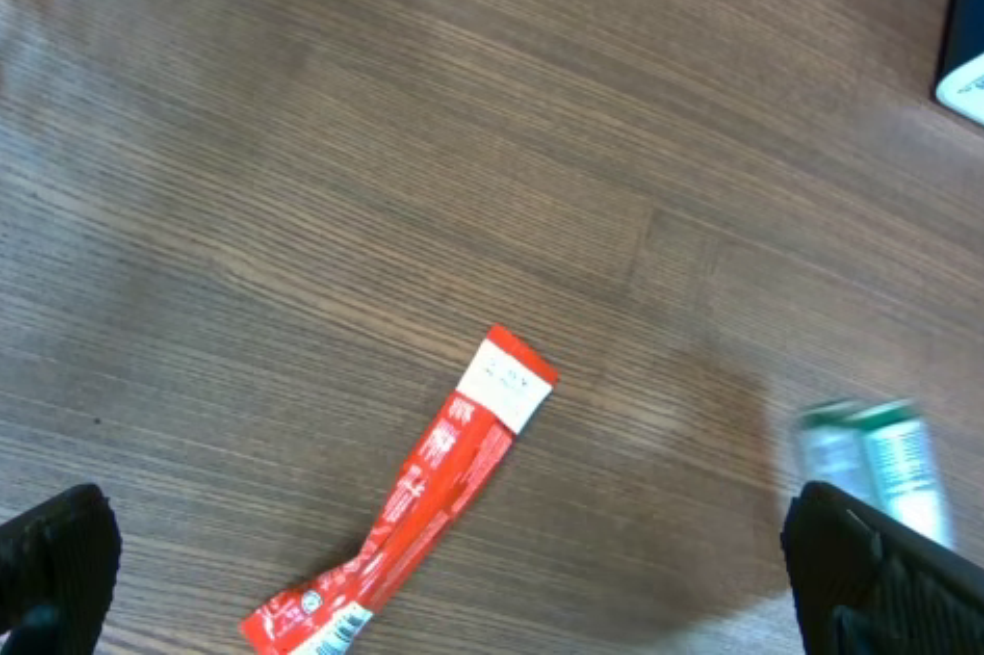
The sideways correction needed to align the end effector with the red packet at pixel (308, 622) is 2.0 inches to the left.
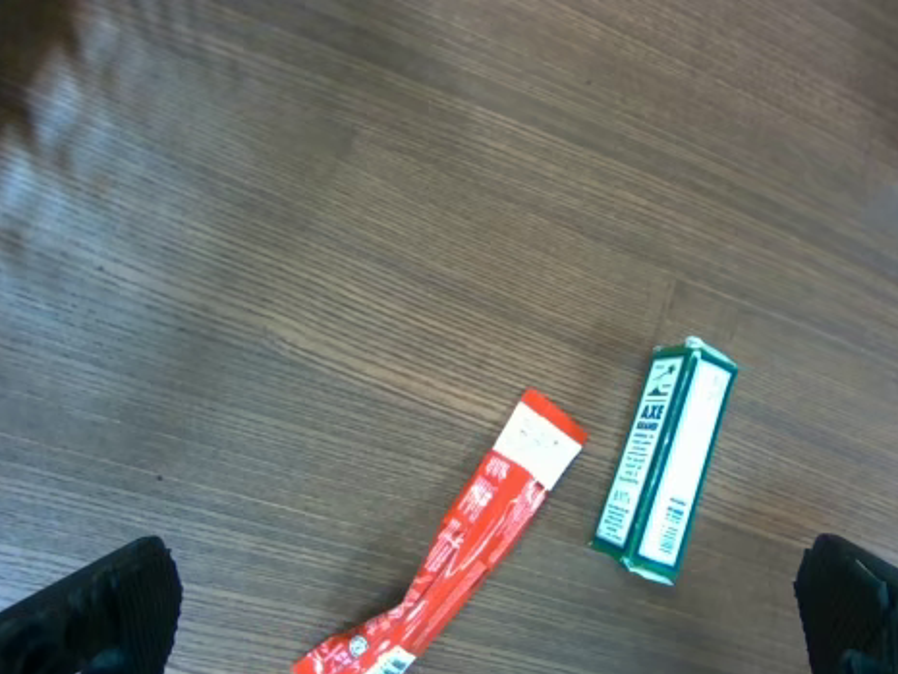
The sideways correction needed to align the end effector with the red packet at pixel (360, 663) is 2.0 inches to the left.
